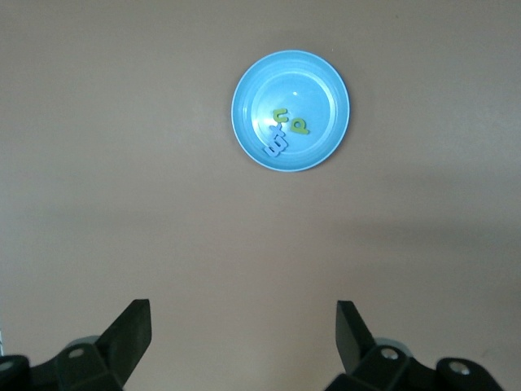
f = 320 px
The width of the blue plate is 19.9 centimeters.
